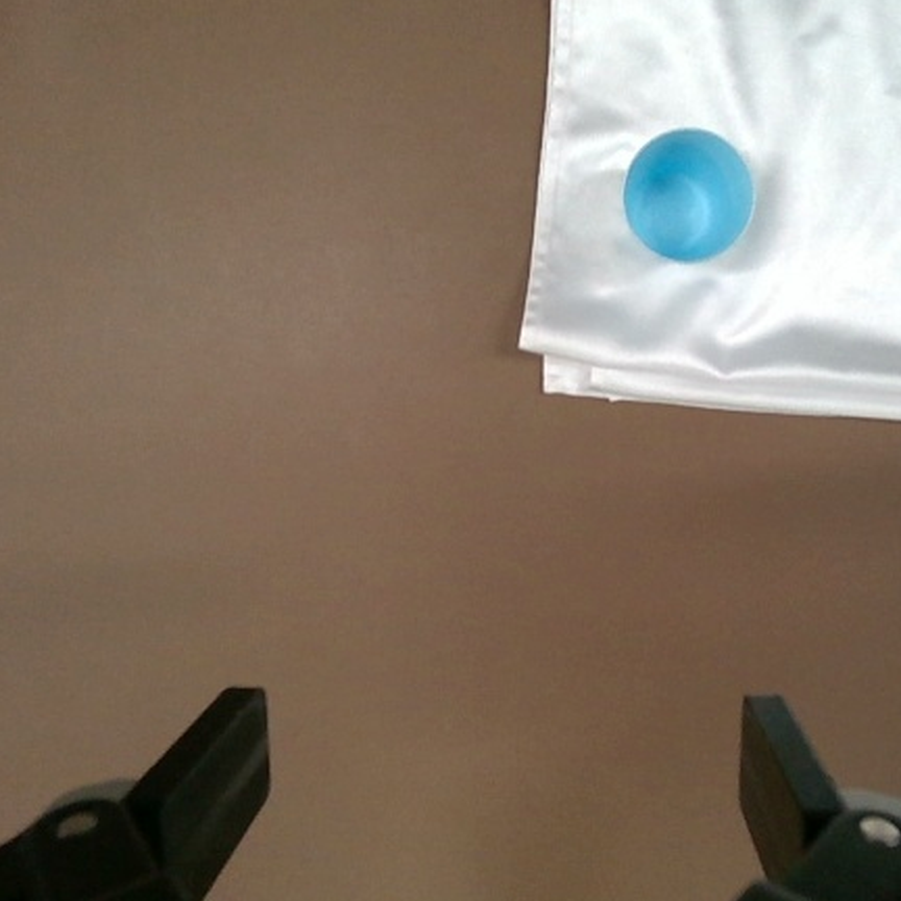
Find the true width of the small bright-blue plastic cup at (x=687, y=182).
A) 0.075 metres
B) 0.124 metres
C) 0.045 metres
A)
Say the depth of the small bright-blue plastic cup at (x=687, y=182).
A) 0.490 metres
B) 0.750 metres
A)
